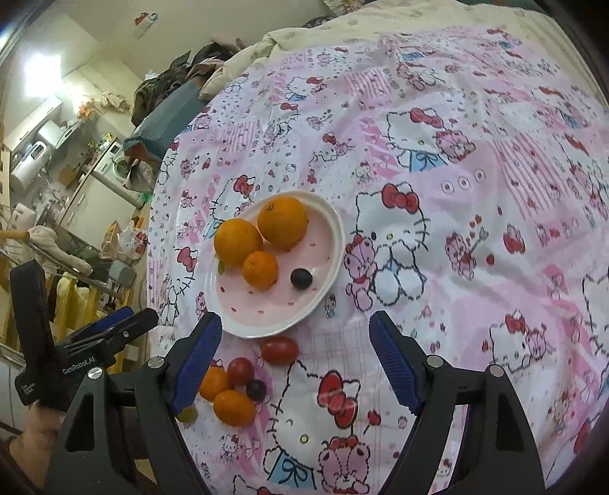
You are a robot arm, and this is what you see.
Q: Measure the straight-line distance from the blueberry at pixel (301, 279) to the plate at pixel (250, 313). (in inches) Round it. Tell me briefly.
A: ~3 inches
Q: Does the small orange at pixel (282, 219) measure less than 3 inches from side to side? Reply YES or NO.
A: YES
